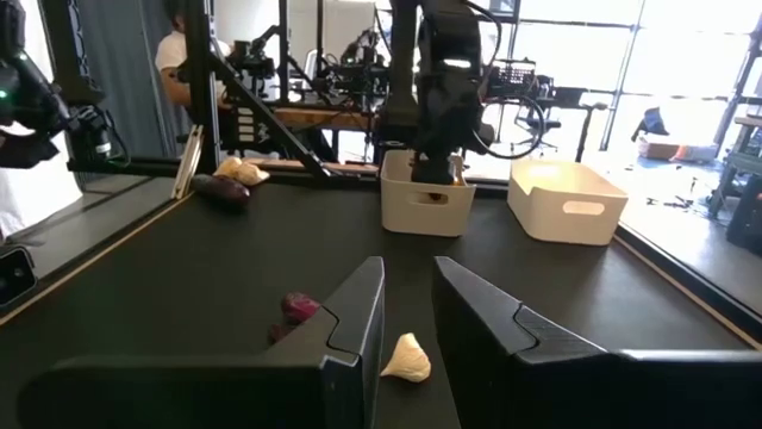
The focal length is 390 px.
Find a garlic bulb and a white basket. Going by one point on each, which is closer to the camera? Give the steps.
Garlic bulb: pixel (408, 367), depth ≈ 29.9 cm
White basket: pixel (417, 213), depth ≈ 55.7 cm
Depths: 29.9 < 55.7
Closer to the camera: garlic bulb
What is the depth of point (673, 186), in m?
3.256
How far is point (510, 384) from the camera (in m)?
0.060
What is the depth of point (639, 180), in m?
3.341
